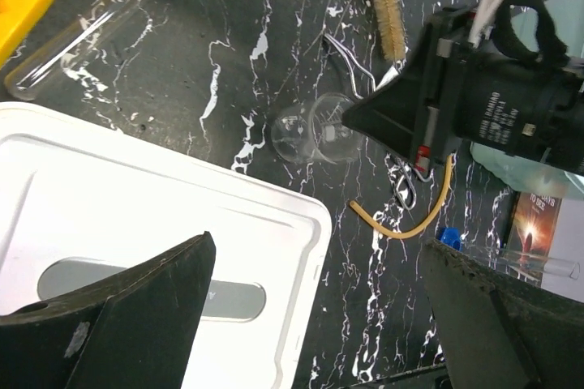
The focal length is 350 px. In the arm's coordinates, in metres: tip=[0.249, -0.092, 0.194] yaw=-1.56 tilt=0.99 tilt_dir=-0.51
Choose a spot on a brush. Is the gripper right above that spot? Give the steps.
Brush: pixel (397, 40)
Spot straight below the gripper: (191, 207)
Gap right in the image ≈ 0.229 m
Gap up in the image ≈ 0.180 m
Image right, in the arm's axes = (cos(yaw), sin(yaw)) = (cos(-1.56), sin(-1.56)) = (0.011, -1.000)
Image up, in the arm's axes = (-sin(yaw), cos(yaw)) = (1.000, 0.011)
Move = gap right × image right + gap up × image up = 0.229 × (0.011, -1.000) + 0.180 × (1.000, 0.011) = (0.183, -0.227) m
Target = tip + move = (0.249, -0.092) + (0.183, -0.227) = (0.432, -0.319) m
Length of the move = √(0.183² + (-0.227)²) = 0.292 m
Lined up (within 0.02 m)? 0.292 ≥ 0.02, so no
